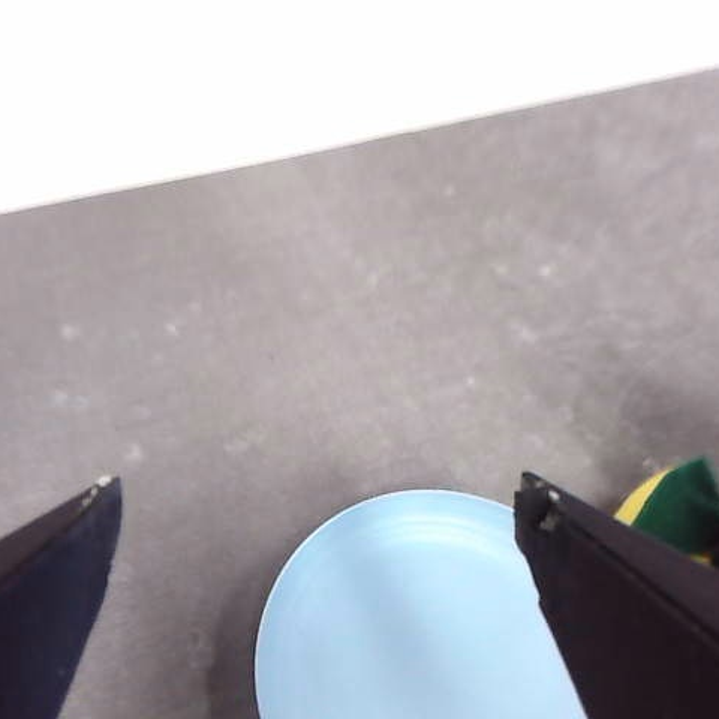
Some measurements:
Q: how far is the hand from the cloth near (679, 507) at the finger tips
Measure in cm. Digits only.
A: 32
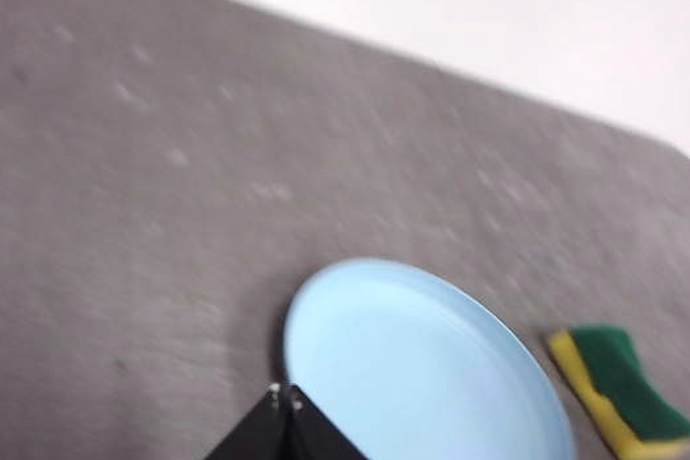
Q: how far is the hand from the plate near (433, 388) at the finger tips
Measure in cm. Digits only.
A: 28
